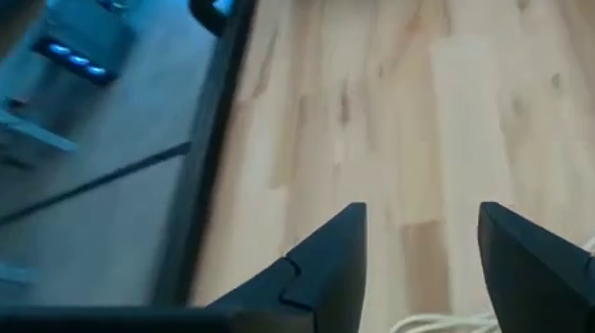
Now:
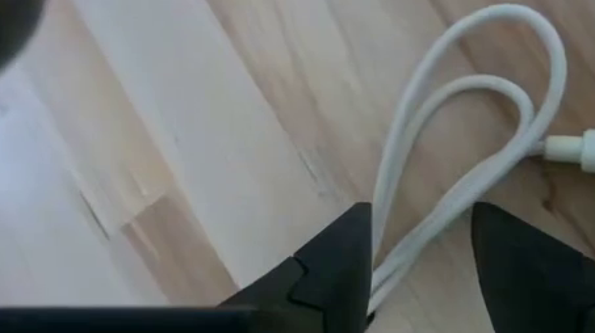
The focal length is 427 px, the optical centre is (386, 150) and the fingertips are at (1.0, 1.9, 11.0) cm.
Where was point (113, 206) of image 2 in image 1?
[403, 215]
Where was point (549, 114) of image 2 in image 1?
out of view
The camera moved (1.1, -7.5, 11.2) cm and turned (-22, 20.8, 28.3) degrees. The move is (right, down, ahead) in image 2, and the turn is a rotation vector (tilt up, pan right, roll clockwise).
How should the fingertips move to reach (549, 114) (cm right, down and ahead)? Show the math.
Same point in image 1: out of view, so can't triangulate
Estimated depth ≈ 10.0 cm
Right of the camera = (x - centre x) * depth / focal length = (549 - 386) * 10.0 / 427 = 3.8 cm
Down from the camera = (y - centre y) * depth / focal length = (114 - 150) * 10.0 / 427 = -0.8 cm
From the fingertips = (right, down, depth) - fingertips = (3.8, -0.8, 10.0) - (1.0, 1.9, 11.0) = (2.8, -2.7, -1.0) cm
Between the fingers? no
